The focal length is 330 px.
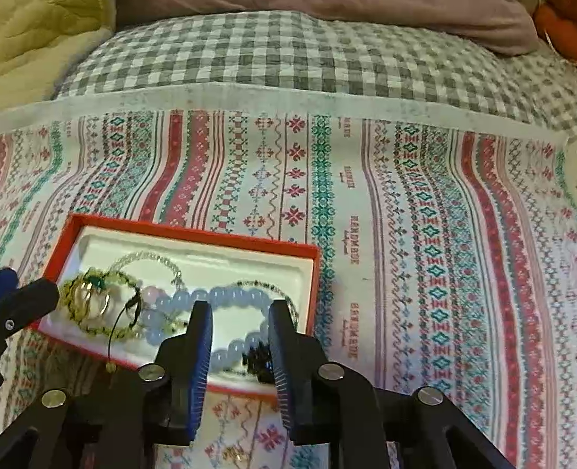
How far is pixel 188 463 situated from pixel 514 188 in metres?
0.382

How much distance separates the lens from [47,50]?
1.224 ft

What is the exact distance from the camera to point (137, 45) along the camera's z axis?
14.46 inches

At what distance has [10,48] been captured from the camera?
1.131ft

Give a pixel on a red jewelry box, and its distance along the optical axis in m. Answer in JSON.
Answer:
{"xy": [315, 279], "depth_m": 0.196}

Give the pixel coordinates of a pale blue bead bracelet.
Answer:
[230,297]

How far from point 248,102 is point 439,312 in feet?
0.845

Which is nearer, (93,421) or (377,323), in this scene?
(93,421)

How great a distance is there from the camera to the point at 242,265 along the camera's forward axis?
20.8cm

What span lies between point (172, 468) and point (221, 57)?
0.401m

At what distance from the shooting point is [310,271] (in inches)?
8.03

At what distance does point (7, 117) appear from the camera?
29.7cm

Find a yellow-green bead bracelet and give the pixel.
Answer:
(113, 332)

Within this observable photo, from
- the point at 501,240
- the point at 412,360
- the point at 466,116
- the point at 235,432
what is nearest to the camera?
the point at 235,432

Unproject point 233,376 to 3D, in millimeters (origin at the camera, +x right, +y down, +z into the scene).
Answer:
(-29, 79, 169)

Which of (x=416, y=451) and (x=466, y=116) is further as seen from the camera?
(x=466, y=116)

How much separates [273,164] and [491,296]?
234 millimetres

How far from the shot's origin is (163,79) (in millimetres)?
328

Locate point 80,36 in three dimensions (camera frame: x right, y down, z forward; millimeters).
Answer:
(-332, -331, 387)

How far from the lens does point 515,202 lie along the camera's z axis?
27.8 cm

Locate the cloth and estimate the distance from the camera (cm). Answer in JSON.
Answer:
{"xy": [399, 226], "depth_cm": 26.0}
